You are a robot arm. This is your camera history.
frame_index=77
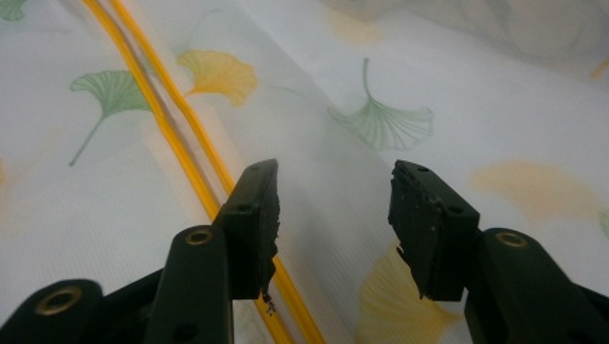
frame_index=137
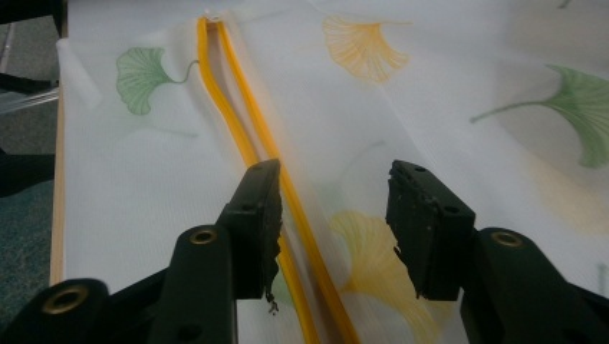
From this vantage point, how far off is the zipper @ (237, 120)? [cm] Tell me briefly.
The camera is separated from the zipper @ (237, 120) by 16.7 centimeters.
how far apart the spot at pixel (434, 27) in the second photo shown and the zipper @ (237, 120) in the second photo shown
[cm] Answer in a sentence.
A straight line from the spot at pixel (434, 27) in the second photo shown to the zipper @ (237, 120) in the second photo shown would be 14.3 centimeters long.
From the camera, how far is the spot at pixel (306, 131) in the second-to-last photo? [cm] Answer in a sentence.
The z-distance from the camera to the spot at pixel (306, 131) in the second-to-last photo is 15.9 centimeters.
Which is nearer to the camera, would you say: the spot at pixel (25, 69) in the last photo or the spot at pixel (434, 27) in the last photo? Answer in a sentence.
Of the spot at pixel (434, 27) in the last photo and the spot at pixel (25, 69) in the last photo, the one nearer the lens is the spot at pixel (434, 27) in the last photo.
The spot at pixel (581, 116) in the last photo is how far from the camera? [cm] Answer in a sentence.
As far as I can tell, the spot at pixel (581, 116) in the last photo is 15.6 centimeters from the camera.
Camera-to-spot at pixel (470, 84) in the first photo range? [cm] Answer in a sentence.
In camera coordinates, the spot at pixel (470, 84) in the first photo has a depth of 17.5 centimeters.
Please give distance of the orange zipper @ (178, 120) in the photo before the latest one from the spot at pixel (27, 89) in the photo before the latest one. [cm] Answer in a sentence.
distance from the orange zipper @ (178, 120) in the photo before the latest one to the spot at pixel (27, 89) in the photo before the latest one is roughly 9.2 centimeters
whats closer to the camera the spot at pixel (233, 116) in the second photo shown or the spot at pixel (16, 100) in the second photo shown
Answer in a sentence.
Of the spot at pixel (233, 116) in the second photo shown and the spot at pixel (16, 100) in the second photo shown, nearest the camera position is the spot at pixel (233, 116) in the second photo shown.
